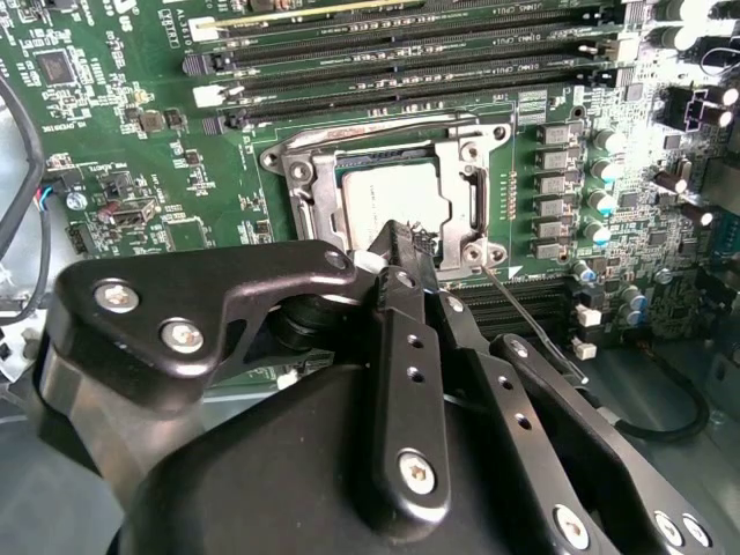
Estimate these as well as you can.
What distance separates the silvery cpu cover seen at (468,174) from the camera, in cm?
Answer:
Roughly 19.4 centimeters.
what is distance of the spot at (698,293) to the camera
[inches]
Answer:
Around 9.0 inches.
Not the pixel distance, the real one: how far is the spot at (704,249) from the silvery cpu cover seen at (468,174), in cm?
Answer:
Around 12.4 centimeters.
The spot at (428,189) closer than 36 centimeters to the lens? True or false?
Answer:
true
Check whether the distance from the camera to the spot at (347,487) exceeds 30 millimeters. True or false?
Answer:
true
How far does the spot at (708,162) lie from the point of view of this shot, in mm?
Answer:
The depth is 195 millimeters.
